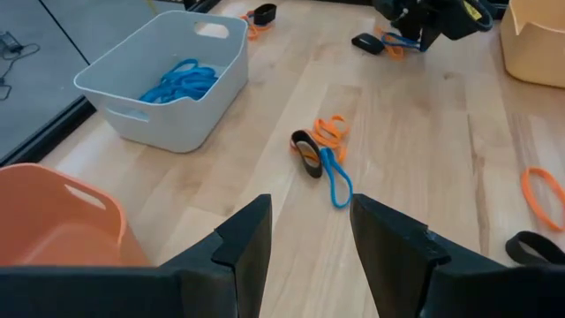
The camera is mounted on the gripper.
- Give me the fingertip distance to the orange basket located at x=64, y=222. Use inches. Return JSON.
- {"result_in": 11.2}
